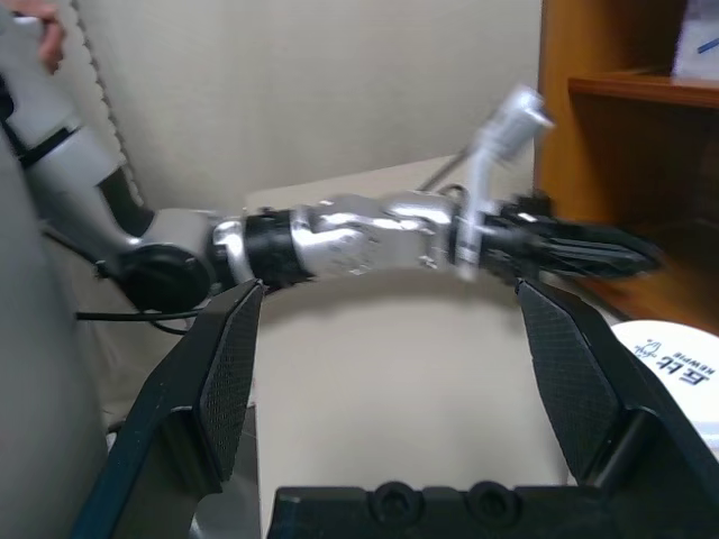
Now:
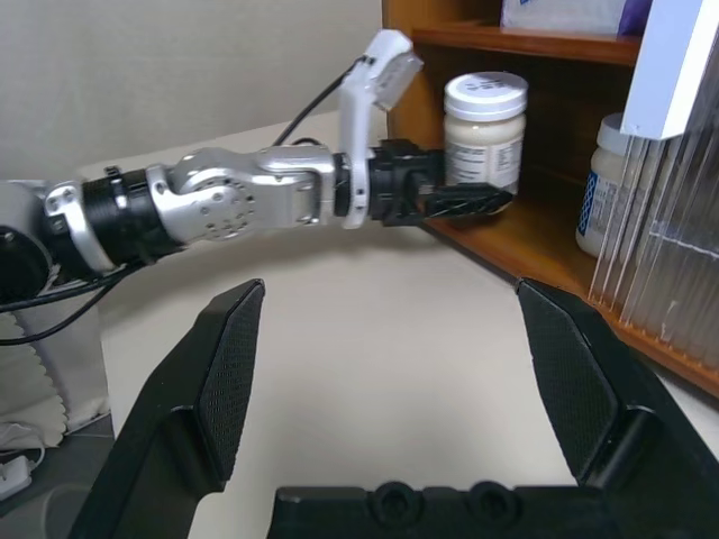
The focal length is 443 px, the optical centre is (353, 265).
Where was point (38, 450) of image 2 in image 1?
hidden
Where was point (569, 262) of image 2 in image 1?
out of view
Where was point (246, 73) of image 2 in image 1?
[399, 112]
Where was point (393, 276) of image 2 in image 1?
hidden
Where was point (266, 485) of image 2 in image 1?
out of view
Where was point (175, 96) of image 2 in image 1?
[333, 133]
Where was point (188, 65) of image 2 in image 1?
[347, 106]
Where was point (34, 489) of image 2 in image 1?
hidden
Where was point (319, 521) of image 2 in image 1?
on the gripper
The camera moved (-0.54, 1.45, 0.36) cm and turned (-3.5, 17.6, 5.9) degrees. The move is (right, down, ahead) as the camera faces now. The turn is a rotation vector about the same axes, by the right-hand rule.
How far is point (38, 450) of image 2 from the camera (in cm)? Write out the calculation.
Match in image 1: hidden, so can't triangulate
Estimated depth ≈ 101.2 cm
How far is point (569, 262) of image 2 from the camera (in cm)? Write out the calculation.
Match in image 1: out of view, so can't triangulate
Estimated depth ≈ 29.3 cm
